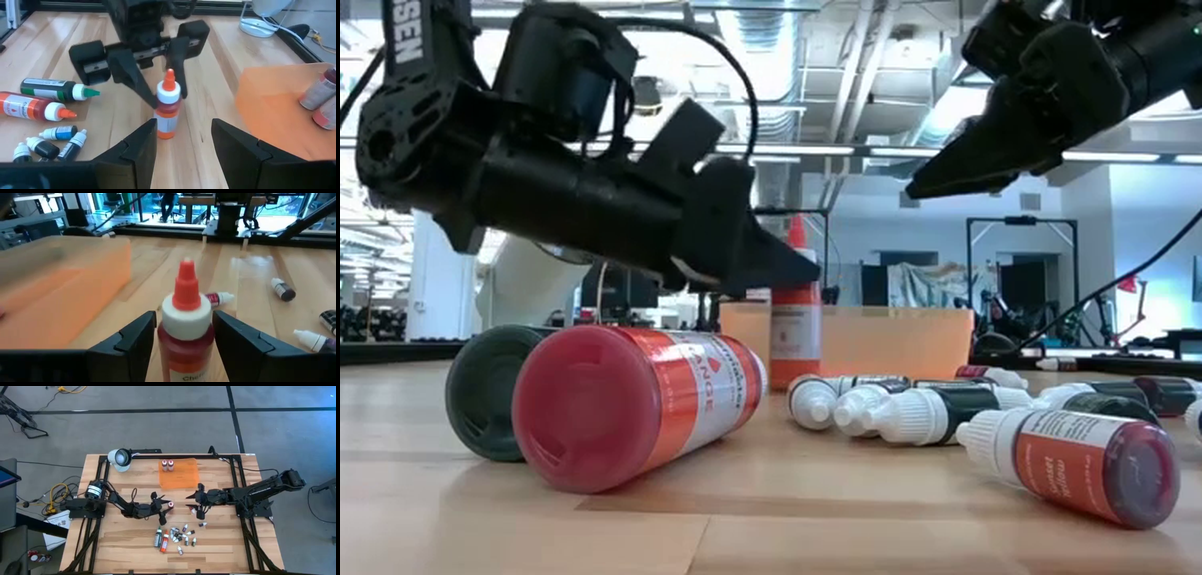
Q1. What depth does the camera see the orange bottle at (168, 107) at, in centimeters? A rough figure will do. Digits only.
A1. 20

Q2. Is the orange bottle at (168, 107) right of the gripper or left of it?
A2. left

